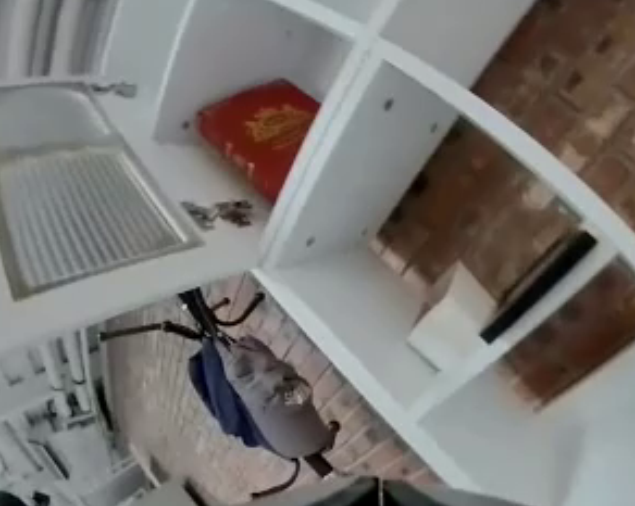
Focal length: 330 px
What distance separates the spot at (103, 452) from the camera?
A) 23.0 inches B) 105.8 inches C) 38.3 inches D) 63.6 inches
B) 105.8 inches
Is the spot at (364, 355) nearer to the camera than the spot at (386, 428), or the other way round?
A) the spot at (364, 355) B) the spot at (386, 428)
A) the spot at (364, 355)
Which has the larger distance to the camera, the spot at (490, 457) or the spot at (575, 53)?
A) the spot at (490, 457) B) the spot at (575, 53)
B) the spot at (575, 53)
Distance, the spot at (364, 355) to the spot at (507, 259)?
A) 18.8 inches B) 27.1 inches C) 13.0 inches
C) 13.0 inches
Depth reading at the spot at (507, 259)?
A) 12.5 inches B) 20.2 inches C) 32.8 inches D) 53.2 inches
B) 20.2 inches
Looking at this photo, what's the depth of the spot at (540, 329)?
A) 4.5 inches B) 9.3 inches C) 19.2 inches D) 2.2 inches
C) 19.2 inches
